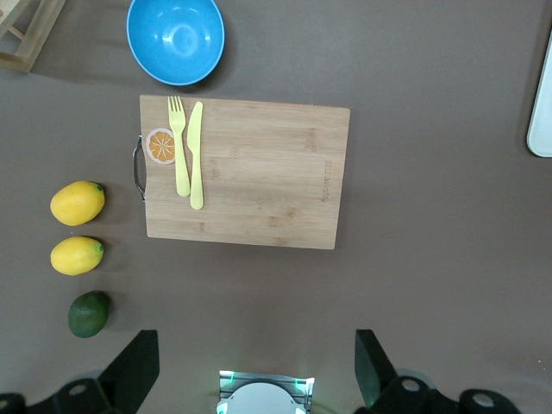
Q: distance from fingertips to the orange at (159, 141)? (Unit: cm) Number only.
A: 44.0
Q: Give the distance from the end effector fingertips to the wooden cutting board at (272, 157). (Unit: cm) Number only.
A: 40.5
